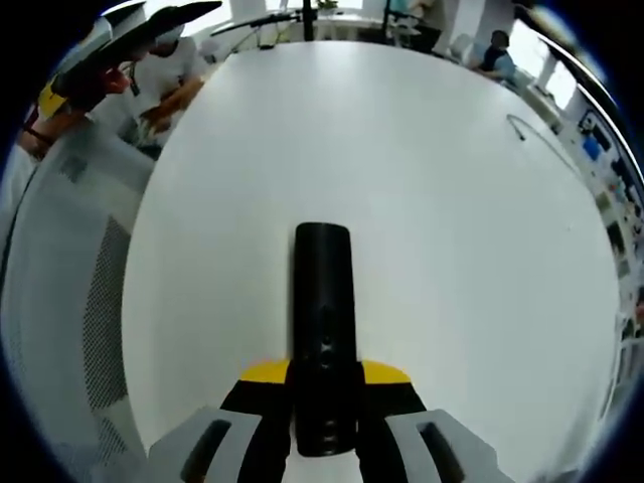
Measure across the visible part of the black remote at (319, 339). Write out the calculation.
Real size ≈ 3.4 cm
Edges: (292, 341), (356, 337)
Size in the image = √((356 − 292)² + (341 − 337)²) = 64 px
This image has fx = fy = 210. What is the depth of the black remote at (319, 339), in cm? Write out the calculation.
Distance from the camera = focal length × real size ÷ size in the image = 210 × 3.4 ÷ 64 = 11.2 cm
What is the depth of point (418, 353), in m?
0.124
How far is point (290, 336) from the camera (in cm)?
13.0
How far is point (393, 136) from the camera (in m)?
0.195
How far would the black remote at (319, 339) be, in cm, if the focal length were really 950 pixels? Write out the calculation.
Distance from the camera = focal length × real size ÷ size in the image = 950 × 3.4 ÷ 64 = 50.5 cm
